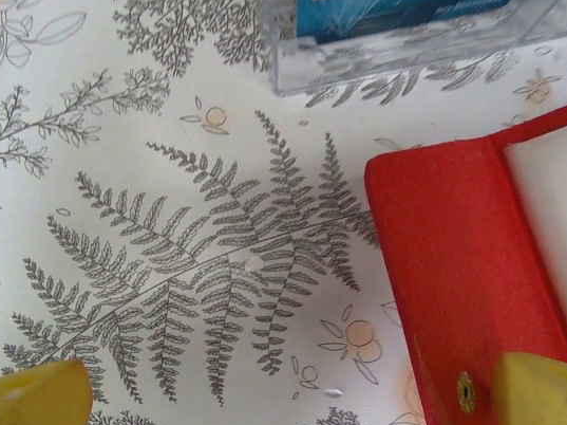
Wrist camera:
The segment joining the surface at (87, 287) and the surface at (60, 67) has a length of 8.4 centimetres.
The distance from the camera to the surface at (60, 67) is 15.8 centimetres.
Taking depth into account, the surface at (261, 227) and the surface at (487, 381) are 9.1 centimetres apart.
Seen from the camera, the surface at (487, 381) lies at a depth of 9.5 centimetres.
The Euclidean distance from the surface at (158, 381) to the surface at (97, 241) measures 5.8 centimetres.
The surface at (158, 381) appears at a camera distance of 15.3 centimetres.
The surface at (295, 35) has a depth from the camera of 15.4 centimetres.
By my estimate, the surface at (261, 227) is 15.8 centimetres from the camera.
